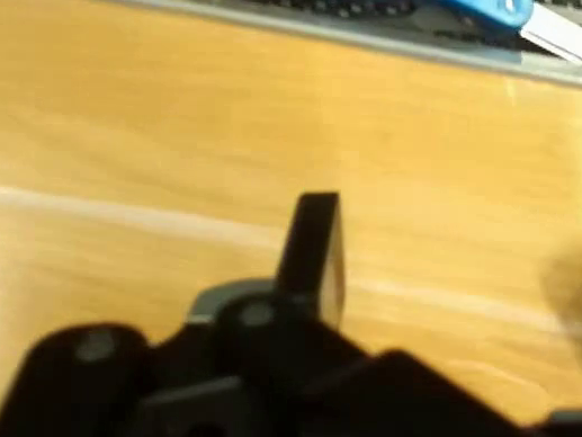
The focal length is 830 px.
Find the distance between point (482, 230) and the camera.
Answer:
Along the camera's viewing axis, point (482, 230) is 24.1 centimetres out.
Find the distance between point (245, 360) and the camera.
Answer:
Along the camera's viewing axis, point (245, 360) is 10.4 centimetres out.
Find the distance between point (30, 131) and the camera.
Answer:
Along the camera's viewing axis, point (30, 131) is 25.0 centimetres out.
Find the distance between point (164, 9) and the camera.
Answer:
Along the camera's viewing axis, point (164, 9) is 23.6 centimetres out.
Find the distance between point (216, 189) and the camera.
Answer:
Along the camera's viewing axis, point (216, 189) is 24.5 centimetres out.
